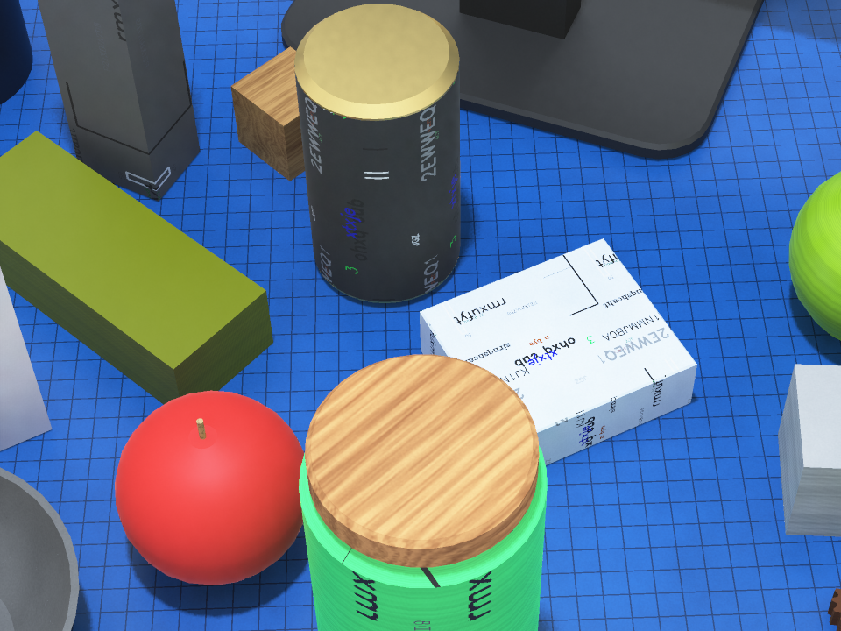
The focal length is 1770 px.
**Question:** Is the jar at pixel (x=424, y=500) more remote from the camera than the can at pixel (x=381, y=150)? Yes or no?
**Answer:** no

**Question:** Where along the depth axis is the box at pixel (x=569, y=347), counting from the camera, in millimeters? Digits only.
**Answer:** 730

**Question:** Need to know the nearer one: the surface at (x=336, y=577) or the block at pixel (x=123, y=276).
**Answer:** surface at (x=336, y=577)

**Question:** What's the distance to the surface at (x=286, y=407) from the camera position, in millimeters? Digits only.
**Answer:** 749

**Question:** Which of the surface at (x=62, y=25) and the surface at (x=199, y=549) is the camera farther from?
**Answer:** surface at (x=62, y=25)

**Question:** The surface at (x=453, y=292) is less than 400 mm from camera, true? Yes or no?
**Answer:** no

